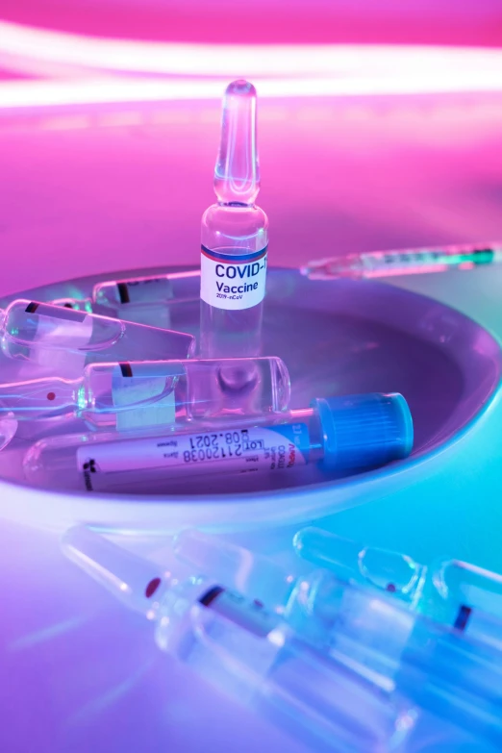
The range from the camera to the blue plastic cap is 0.221 m.
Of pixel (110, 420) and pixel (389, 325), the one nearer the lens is pixel (110, 420).
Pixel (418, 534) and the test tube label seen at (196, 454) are 0.049 m apart.
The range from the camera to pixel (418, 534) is 0.206 m.
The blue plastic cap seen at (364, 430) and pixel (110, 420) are 0.058 m apart.
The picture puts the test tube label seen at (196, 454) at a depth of 0.216 m.
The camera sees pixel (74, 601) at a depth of 0.192 m.
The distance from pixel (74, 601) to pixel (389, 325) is 0.124 m.
